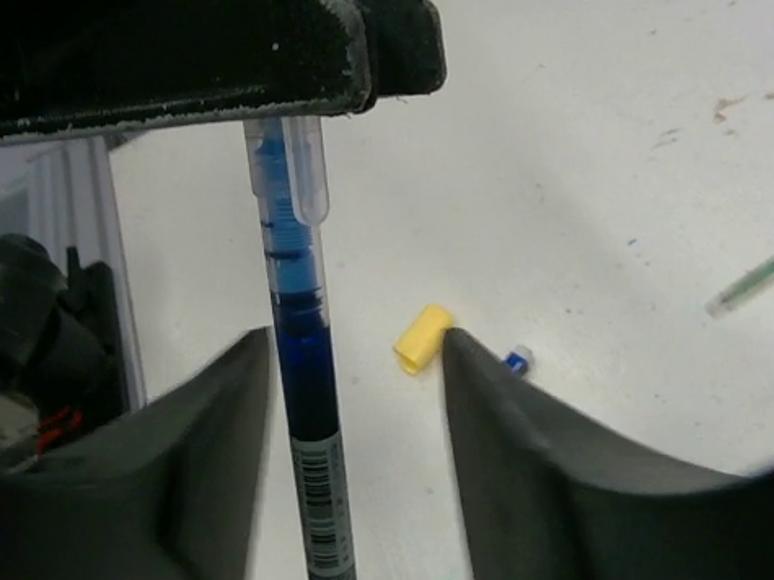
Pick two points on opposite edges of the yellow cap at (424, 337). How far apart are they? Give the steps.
True size ≈ 4.4 cm
Edges: (401, 366), (446, 311)
Size in the image = √((446 - 401)² + (366 - 311)²) = 71 px
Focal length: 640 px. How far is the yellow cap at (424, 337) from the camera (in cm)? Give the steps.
Depth = focal length · true size / size in the image = 640 · 4.4 / 71 = 39.7 cm
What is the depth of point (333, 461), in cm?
10.7
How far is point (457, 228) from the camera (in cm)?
46.2
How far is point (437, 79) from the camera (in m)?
0.090
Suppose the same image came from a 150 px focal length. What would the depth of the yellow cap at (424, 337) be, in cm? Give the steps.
Depth = focal length · true size / size in the image = 150 · 4.4 / 71 = 9.3 cm
